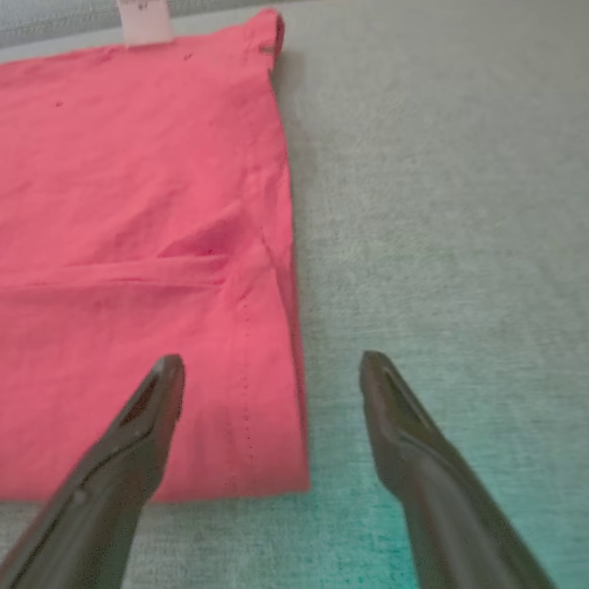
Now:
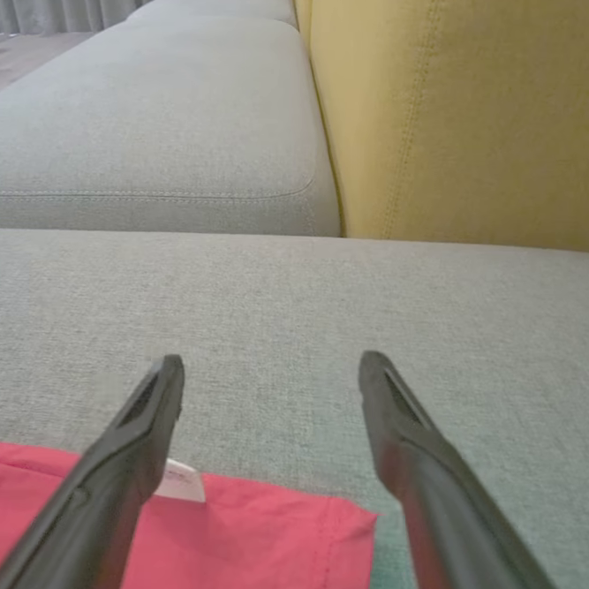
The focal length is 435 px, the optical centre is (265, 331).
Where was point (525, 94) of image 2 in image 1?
out of view
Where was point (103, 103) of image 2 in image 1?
out of view
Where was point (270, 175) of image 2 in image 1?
out of view
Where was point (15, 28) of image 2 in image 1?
out of view
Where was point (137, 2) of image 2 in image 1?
out of view
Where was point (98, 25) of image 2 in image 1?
out of view
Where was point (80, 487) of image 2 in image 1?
on the gripper
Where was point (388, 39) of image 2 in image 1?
out of view
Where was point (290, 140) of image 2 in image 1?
out of view
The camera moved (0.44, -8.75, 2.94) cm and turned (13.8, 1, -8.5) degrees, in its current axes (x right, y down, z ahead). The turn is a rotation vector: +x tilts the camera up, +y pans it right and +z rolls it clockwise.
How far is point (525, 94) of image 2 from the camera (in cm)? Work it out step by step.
In image 1: out of view, so can't triangulate
Depth by eye ≈ 33.2 cm
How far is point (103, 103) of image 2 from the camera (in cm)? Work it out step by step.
In image 1: out of view, so can't triangulate
Depth by eye ≈ 57.4 cm
